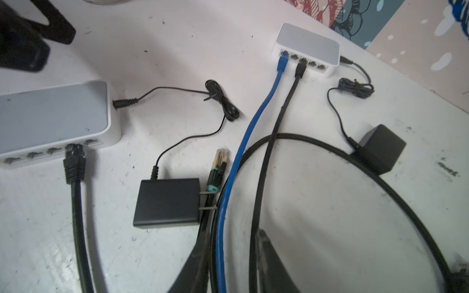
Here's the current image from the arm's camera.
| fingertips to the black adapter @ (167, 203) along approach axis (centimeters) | 4 |
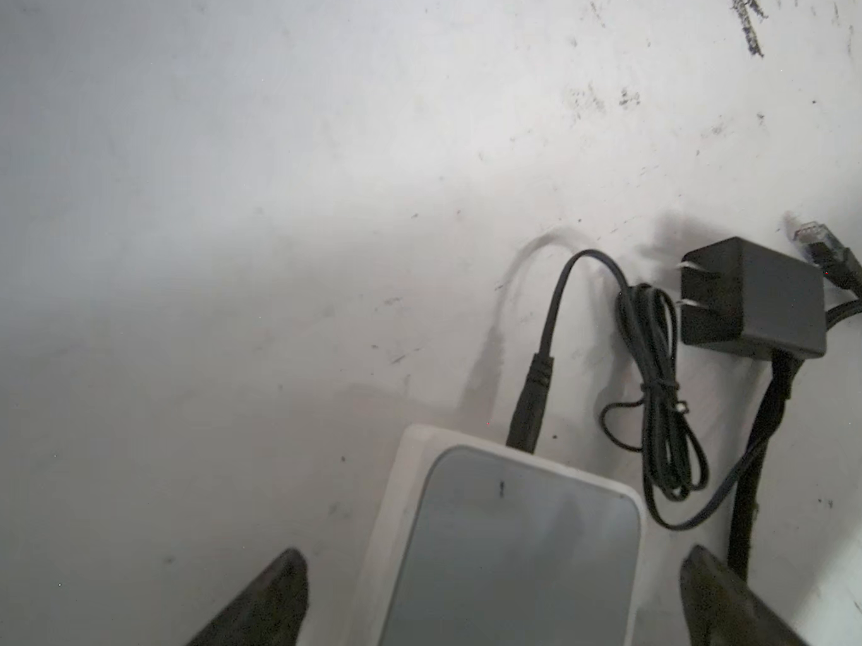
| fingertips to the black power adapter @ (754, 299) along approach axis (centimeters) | 7 |
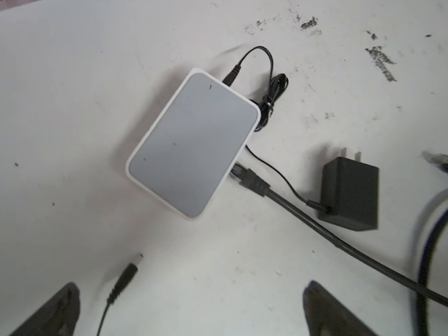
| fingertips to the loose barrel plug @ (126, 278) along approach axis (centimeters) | 5 |
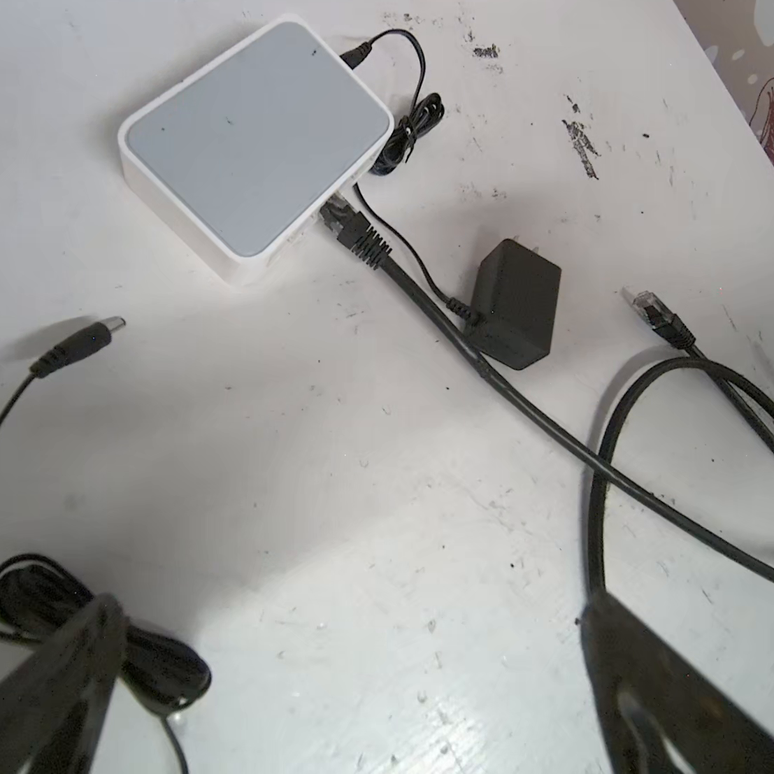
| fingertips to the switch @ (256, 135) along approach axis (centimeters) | 14 |
